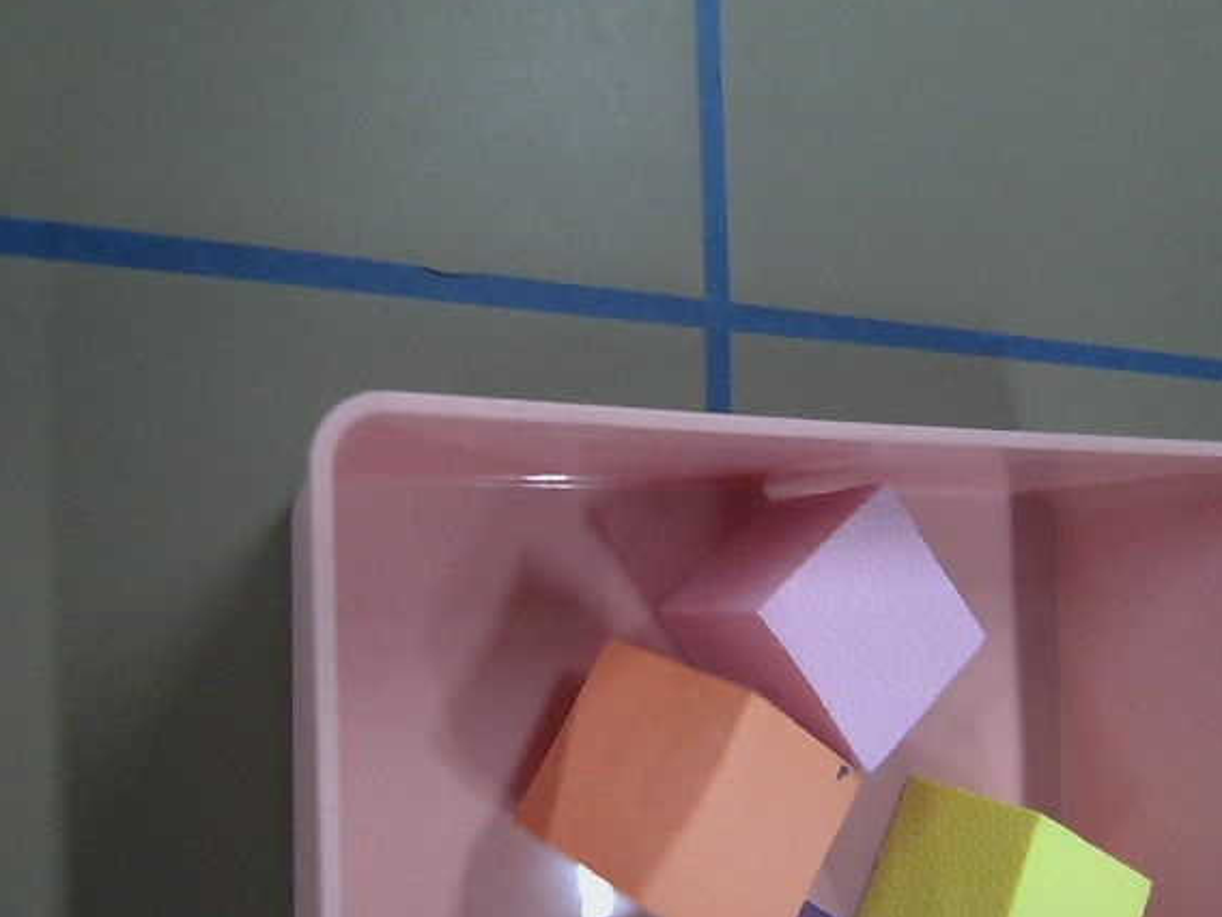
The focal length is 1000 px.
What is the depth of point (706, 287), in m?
0.35
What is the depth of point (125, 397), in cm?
27.1
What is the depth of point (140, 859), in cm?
26.8
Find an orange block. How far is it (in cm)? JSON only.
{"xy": [689, 810], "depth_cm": 26.6}
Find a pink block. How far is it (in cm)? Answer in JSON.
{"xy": [840, 616], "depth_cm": 28.3}
